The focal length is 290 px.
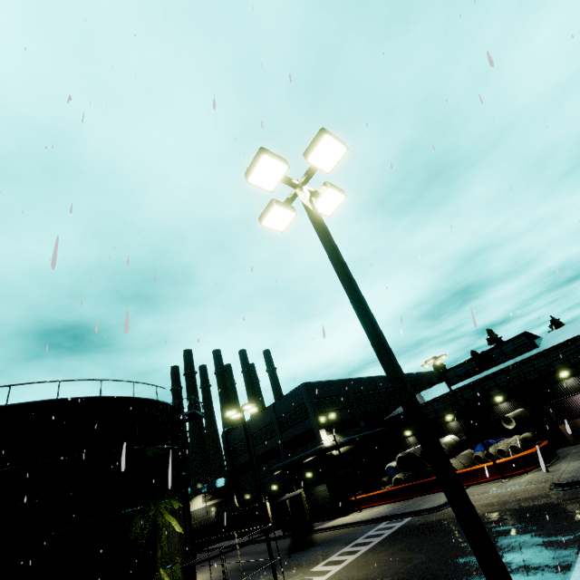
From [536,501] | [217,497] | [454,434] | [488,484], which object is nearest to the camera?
[536,501]

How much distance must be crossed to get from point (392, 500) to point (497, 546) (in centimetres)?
1911

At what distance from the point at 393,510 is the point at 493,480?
8479 mm

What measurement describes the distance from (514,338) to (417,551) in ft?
88.1

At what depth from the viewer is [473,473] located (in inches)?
948

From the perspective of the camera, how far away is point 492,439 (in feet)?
95.3

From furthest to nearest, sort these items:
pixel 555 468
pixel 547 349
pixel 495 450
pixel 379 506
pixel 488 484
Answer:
pixel 379 506
pixel 547 349
pixel 495 450
pixel 488 484
pixel 555 468

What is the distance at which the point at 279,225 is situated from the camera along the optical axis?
7.05 m

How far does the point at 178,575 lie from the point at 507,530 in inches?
697

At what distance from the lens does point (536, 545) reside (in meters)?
11.6

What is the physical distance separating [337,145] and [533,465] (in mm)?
29066

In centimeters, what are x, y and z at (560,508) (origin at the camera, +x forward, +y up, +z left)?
(1412, -1066, -1318)

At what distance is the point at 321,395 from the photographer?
4050 centimetres

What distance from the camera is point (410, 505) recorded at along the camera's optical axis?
82.1 ft

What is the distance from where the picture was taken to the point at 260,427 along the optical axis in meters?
46.2

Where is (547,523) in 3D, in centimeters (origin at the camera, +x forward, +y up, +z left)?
(1310, -1054, -1165)

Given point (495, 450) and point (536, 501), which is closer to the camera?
point (536, 501)

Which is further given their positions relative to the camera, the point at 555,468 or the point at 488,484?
the point at 488,484

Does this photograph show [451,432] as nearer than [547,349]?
No

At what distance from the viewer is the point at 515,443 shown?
81.4 ft

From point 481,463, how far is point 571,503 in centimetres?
1398

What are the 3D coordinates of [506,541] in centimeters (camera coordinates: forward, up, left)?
(1283, -1112, -956)

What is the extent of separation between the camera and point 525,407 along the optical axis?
95.0ft
